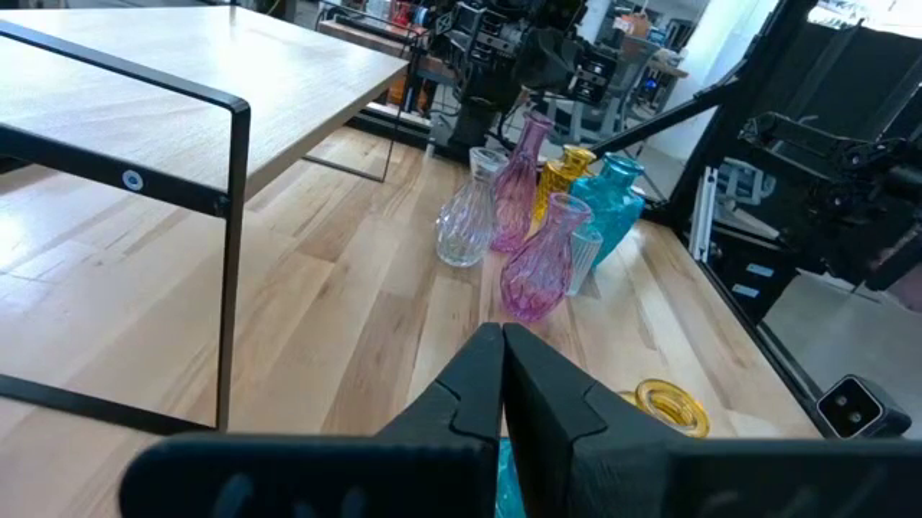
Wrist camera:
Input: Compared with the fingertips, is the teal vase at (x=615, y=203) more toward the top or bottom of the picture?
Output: Top.
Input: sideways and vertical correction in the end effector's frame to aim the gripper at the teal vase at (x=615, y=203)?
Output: 15.2 centimetres right, 5.6 centimetres down.
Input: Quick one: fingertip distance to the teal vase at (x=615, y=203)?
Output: 43.1 centimetres.
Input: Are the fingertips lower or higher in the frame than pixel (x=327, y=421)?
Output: Higher.
